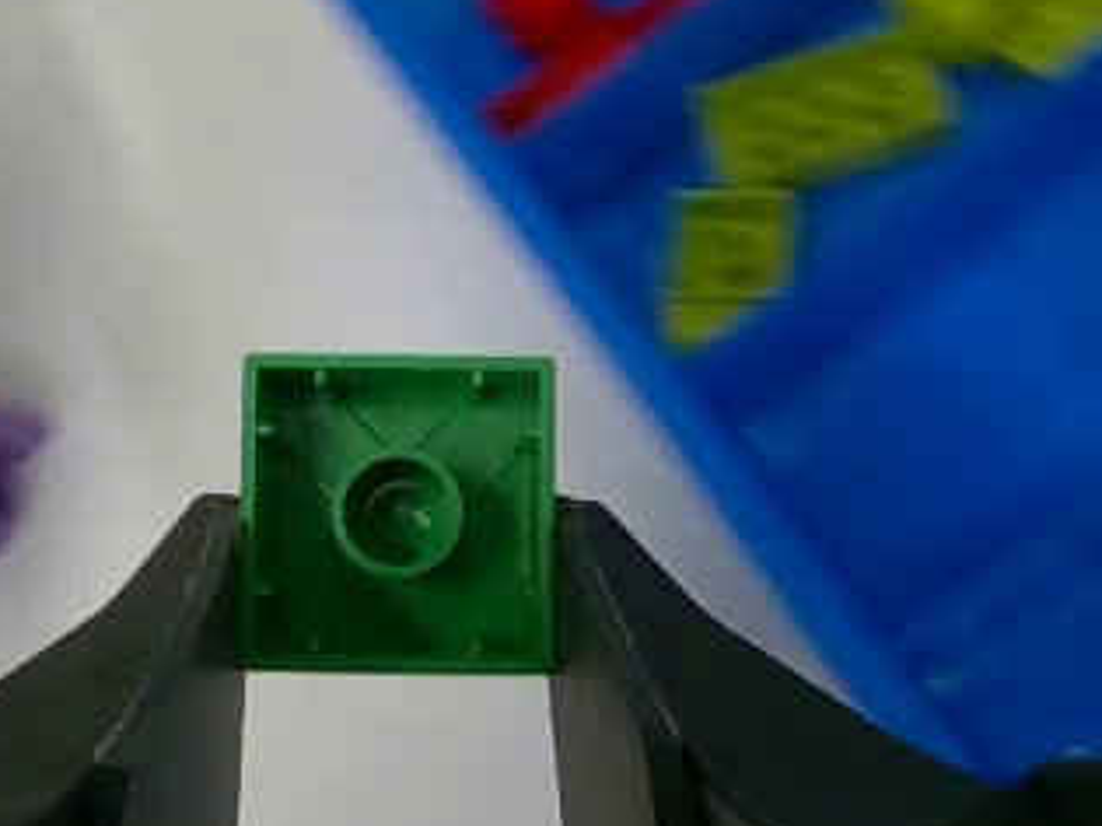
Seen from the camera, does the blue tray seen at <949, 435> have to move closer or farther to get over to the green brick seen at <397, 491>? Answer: closer
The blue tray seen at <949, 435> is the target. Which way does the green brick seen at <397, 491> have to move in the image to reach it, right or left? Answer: right
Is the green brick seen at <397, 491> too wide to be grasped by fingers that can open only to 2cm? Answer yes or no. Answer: Yes.
